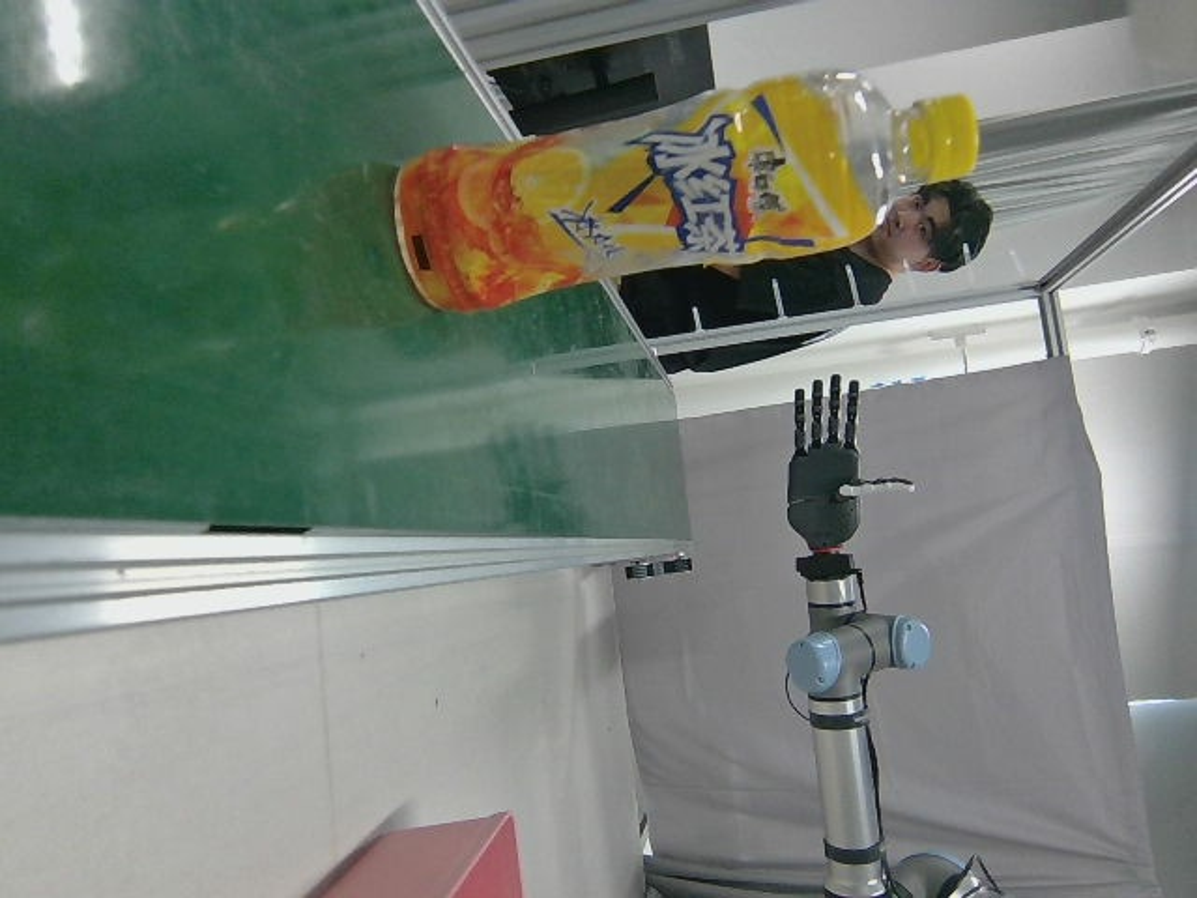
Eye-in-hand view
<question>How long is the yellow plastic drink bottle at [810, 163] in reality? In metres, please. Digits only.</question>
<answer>0.218</answer>
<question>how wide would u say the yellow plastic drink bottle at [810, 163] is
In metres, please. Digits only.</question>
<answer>0.058</answer>
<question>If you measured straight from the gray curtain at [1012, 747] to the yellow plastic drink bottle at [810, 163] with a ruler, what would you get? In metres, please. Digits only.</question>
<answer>1.590</answer>
